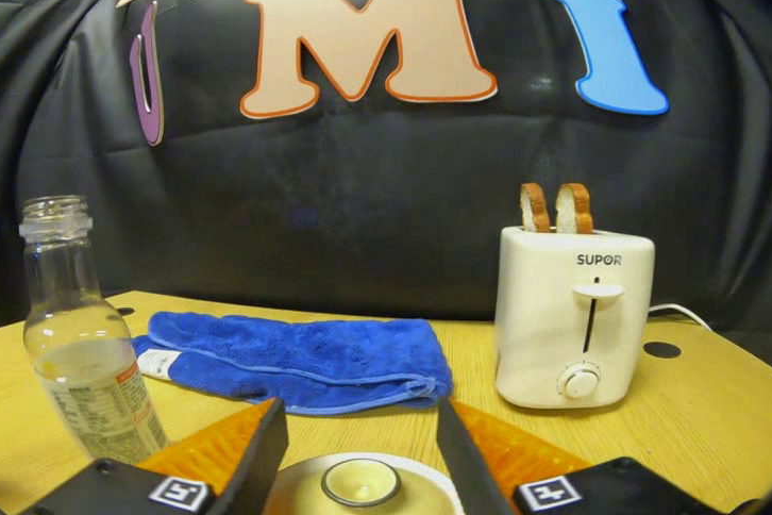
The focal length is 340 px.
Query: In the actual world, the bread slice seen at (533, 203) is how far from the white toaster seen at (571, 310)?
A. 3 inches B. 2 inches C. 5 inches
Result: C.
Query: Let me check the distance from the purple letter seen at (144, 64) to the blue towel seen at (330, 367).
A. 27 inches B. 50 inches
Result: A.
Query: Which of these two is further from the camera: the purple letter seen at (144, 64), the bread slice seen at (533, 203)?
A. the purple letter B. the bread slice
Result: A.
